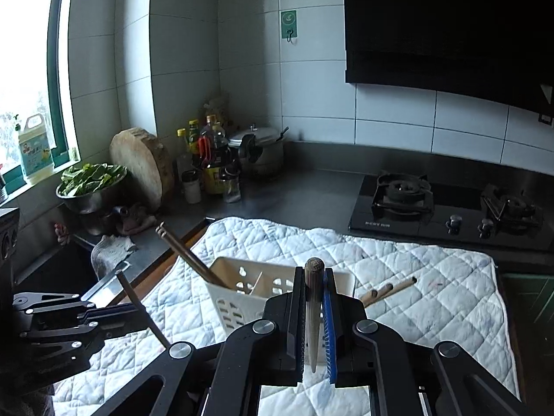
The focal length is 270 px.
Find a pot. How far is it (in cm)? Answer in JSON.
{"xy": [261, 151], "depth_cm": 98.1}
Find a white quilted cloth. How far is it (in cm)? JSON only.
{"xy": [454, 302], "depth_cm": 43.9}
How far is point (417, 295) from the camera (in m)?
0.469
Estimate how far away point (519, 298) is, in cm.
58.2
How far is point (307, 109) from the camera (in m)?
1.093
